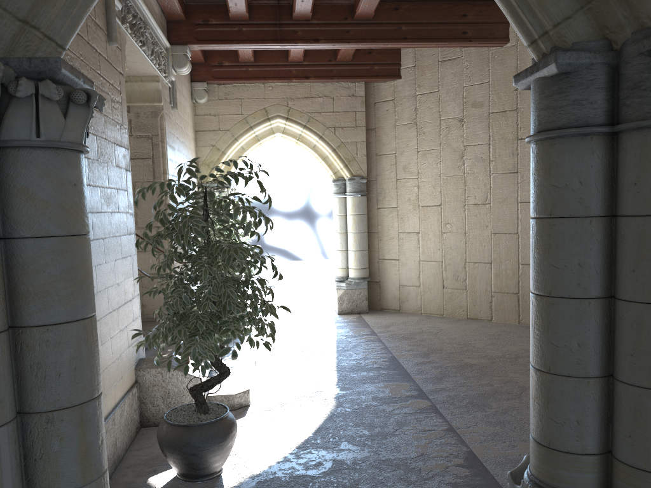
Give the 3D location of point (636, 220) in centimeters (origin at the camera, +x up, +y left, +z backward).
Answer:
(13, -83, -150)

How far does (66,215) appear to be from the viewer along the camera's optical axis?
4.92 feet

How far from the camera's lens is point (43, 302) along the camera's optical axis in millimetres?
1472

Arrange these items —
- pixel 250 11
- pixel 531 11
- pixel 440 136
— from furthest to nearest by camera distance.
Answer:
pixel 440 136 > pixel 250 11 > pixel 531 11

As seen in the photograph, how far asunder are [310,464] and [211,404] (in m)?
0.62

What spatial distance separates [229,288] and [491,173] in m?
4.56

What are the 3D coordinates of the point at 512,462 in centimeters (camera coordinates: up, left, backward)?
(-100, -97, -293)

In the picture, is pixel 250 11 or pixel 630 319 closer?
pixel 630 319

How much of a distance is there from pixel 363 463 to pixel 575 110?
2.09 m

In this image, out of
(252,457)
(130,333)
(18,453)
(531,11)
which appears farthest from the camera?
(130,333)

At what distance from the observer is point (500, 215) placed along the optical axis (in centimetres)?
634

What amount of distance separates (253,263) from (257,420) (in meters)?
1.15

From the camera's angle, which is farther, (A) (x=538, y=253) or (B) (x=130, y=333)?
(B) (x=130, y=333)

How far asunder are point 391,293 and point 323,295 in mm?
1947

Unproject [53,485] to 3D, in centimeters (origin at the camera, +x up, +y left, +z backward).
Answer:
(-58, 73, -152)

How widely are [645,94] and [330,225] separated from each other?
7.66 meters

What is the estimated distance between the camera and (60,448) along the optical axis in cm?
152

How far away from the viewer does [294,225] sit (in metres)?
9.02

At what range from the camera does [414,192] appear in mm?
7006

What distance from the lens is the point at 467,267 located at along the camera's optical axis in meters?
6.66

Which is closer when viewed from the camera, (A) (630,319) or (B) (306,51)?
(A) (630,319)

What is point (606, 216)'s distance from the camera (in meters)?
1.58

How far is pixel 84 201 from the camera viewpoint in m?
1.57
